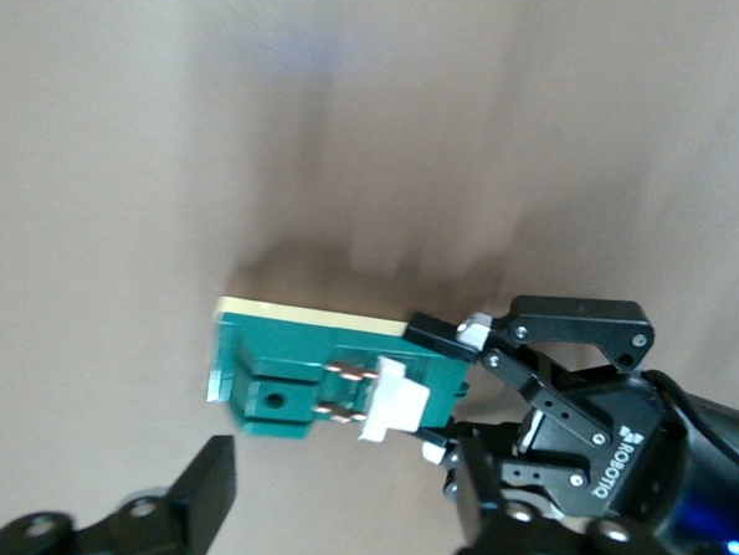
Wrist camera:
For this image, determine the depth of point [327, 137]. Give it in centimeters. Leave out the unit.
20.3
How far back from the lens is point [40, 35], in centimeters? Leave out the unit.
17.6
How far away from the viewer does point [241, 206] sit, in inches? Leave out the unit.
8.3
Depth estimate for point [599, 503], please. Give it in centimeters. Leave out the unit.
22.0
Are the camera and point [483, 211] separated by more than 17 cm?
yes
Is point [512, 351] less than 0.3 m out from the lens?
yes
